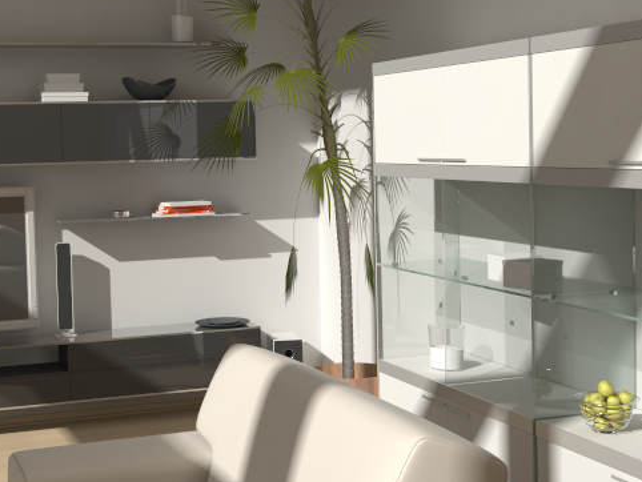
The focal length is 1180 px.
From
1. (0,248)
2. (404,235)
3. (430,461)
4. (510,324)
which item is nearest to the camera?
(430,461)

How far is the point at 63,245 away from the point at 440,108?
242cm

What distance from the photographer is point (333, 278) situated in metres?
6.52

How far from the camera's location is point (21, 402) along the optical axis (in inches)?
229

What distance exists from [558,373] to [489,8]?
164 cm

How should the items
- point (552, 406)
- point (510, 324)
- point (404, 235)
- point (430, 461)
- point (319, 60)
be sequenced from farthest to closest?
point (319, 60), point (404, 235), point (510, 324), point (552, 406), point (430, 461)

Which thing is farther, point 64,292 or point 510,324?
point 64,292

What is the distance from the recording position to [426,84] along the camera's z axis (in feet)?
14.8

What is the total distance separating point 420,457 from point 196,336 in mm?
3821

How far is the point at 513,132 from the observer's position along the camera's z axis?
397 centimetres

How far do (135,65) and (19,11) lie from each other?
0.66 meters

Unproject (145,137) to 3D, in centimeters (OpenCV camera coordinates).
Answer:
(-89, -52, 596)

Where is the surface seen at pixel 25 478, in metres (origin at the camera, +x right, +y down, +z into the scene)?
(-0.79, 0.64, 3.15)

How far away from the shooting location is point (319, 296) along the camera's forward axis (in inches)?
264

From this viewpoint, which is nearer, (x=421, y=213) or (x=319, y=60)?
(x=421, y=213)

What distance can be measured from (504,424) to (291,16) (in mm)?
3137

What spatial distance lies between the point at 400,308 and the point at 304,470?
2403 millimetres

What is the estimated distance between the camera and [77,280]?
618 cm

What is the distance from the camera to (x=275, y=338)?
251 inches

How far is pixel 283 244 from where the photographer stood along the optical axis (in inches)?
260

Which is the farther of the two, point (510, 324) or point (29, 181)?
point (29, 181)

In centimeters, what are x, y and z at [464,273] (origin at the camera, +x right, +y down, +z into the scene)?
(54, 12, 451)

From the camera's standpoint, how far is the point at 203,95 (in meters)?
6.36
